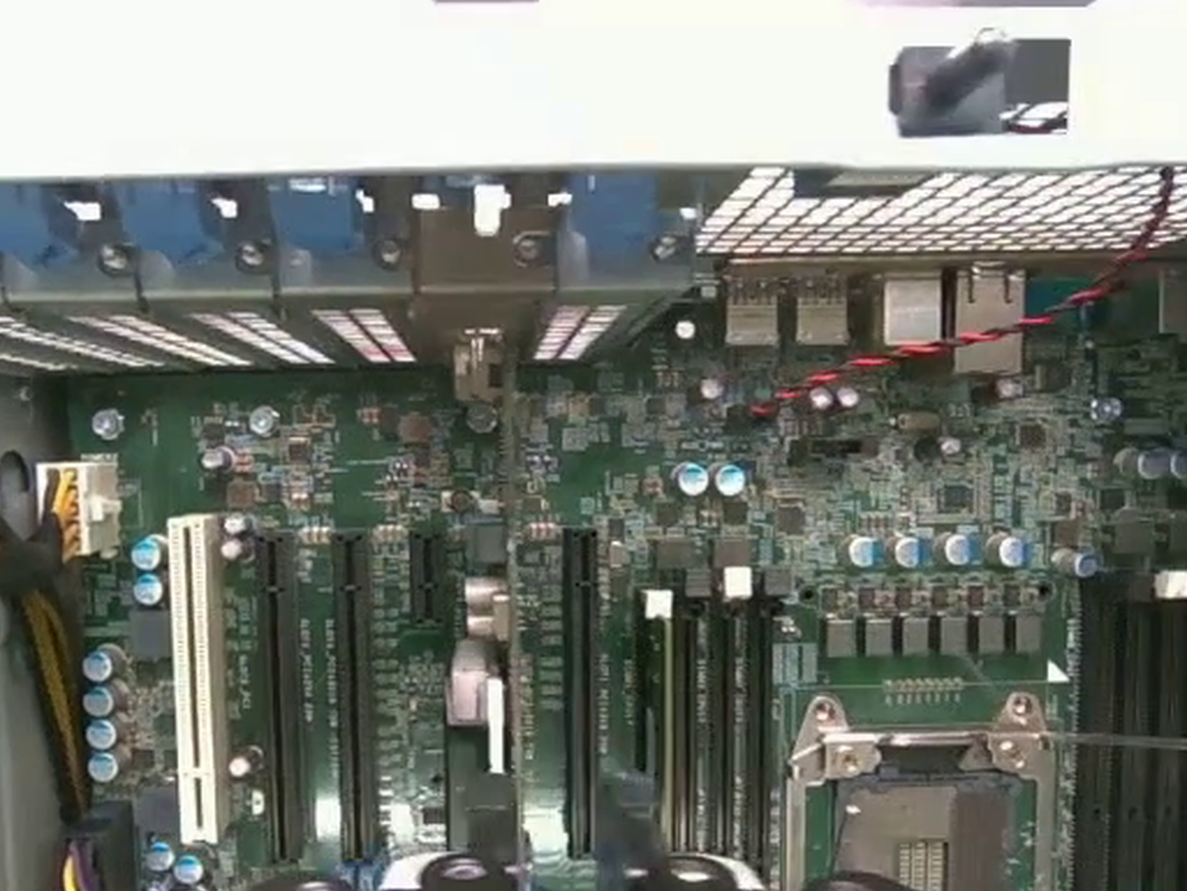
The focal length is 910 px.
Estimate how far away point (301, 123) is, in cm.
9.3
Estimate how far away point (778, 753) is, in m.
0.251
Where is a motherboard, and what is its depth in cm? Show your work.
Pixel: (380, 591)
Opposite edges: (86, 736), (1112, 624)
Size in the image = sqrt((1112 - 86)^2 + (736 - 624)^2) = 1032 px
Real size: about 28.0 cm
Depth = focal length * real size / size in the image = 910 * 28.0 / 1032 = 24.7 cm
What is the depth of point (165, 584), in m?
0.241
